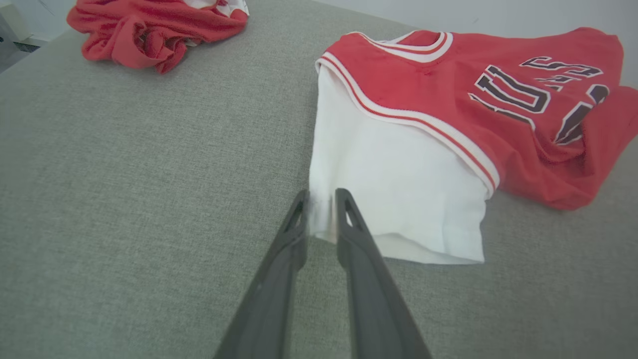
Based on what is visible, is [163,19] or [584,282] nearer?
[584,282]

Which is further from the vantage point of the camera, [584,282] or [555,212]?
[555,212]

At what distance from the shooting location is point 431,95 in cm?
19.8

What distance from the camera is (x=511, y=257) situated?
16.8cm

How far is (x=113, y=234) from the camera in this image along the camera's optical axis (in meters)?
0.141

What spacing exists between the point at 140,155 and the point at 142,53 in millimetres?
77

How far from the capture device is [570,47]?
0.827 feet

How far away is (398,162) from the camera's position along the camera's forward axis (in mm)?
166

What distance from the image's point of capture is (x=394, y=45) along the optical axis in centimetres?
23.3

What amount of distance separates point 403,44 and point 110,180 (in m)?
0.286

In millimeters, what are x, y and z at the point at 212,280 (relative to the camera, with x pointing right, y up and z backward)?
(-63, -52, -138)

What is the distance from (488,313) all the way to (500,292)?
18 mm

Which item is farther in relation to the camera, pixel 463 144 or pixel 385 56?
pixel 385 56

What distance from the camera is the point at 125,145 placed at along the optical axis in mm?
167

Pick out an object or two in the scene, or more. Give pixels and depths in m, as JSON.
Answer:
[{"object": "garment", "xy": [448, 99], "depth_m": 0.194}]

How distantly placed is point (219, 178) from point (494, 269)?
198 millimetres

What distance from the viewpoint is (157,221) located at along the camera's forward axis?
0.484 ft

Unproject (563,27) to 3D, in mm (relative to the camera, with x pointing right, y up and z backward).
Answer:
(522, 352, -485)
